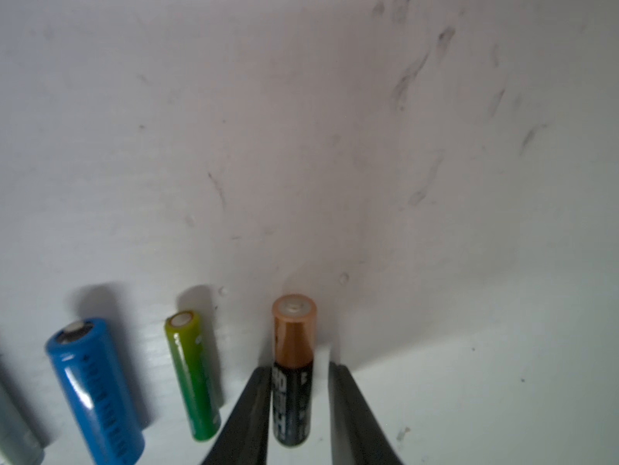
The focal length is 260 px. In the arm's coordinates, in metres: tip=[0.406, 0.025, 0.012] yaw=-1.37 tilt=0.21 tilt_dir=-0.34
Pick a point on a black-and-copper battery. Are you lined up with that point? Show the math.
Black-and-copper battery: pixel (293, 341)
Spot straight below the gripper: (298, 379)
Error right in the image ~ -0.003 m
Error up in the image ~ 0.026 m
Image right, in the arm's axes = (cos(yaw), sin(yaw)) = (cos(-1.37), sin(-1.37)) = (0.199, -0.980)
Image up, in the arm's axes = (-sin(yaw), cos(yaw)) = (0.980, 0.199)
Move = error right * image right + error up * image up = -0.003 * (0.199, -0.980) + 0.026 * (0.980, 0.199) = (0.025, 0.008) m
Target = tip + move = (0.406, 0.025) + (0.025, 0.008) = (0.431, 0.033) m
Length of the move = sqrt(0.025**2 + 0.008**2) = 0.026 m
Lined up (within 0.02 m)? 0.026 >= 0.02, so no
